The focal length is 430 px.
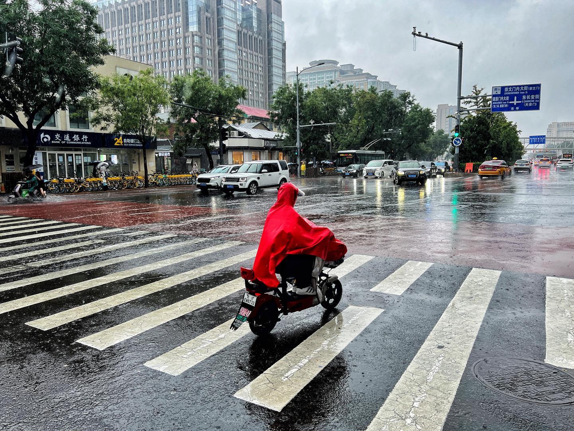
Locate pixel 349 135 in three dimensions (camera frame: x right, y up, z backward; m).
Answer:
(9.78, 12.44, -67.12)

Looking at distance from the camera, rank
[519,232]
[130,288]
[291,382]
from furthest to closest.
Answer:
[519,232]
[130,288]
[291,382]

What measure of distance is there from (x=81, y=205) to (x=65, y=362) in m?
17.0

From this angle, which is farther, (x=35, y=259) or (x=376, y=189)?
(x=376, y=189)

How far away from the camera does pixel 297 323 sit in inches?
192

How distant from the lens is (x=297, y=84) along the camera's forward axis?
4794 cm

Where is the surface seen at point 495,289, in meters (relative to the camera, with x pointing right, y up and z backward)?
(2.91, -1.04, -6.01)

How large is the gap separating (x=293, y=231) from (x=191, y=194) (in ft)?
74.8

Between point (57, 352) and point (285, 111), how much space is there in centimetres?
5088

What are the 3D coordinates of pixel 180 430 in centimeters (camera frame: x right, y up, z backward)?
(-72, -145, -292)

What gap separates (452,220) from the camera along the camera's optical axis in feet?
41.9

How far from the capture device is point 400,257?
8000 millimetres

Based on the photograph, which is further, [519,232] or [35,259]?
[519,232]

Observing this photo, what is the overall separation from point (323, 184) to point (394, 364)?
3128 cm

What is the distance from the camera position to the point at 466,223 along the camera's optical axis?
12.1m

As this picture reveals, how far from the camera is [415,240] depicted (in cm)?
971

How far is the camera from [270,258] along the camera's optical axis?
14.1ft

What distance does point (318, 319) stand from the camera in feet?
16.4

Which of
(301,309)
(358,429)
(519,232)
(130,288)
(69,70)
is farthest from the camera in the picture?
(69,70)

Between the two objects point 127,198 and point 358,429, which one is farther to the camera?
point 127,198

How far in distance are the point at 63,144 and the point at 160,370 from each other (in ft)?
108

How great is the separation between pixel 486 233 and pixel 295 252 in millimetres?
7632

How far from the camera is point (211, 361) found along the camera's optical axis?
3.92 m
